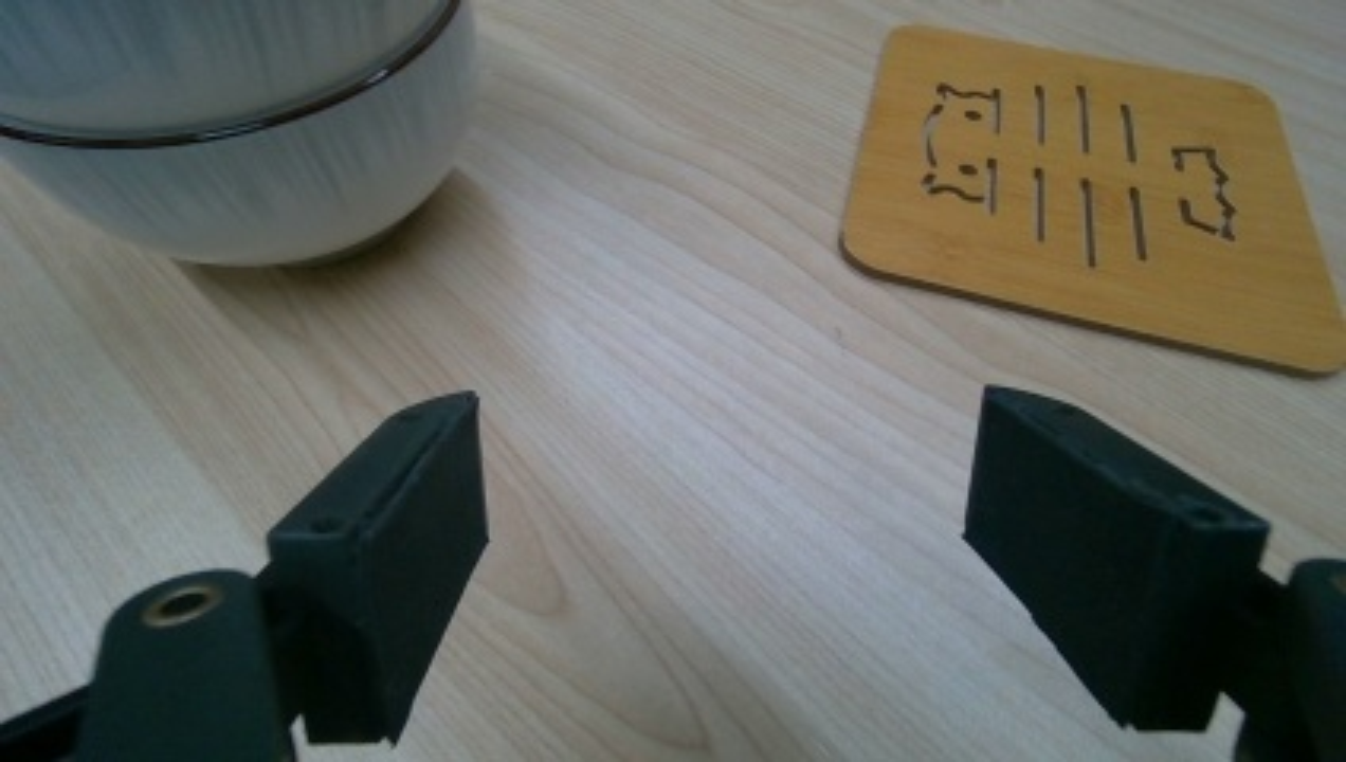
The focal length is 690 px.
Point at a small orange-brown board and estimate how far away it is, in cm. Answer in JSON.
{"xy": [1077, 192], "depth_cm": 22.1}
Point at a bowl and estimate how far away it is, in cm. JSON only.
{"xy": [277, 188], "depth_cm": 14.6}
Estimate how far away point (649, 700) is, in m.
0.138
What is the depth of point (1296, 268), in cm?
20.4
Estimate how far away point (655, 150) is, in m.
0.232
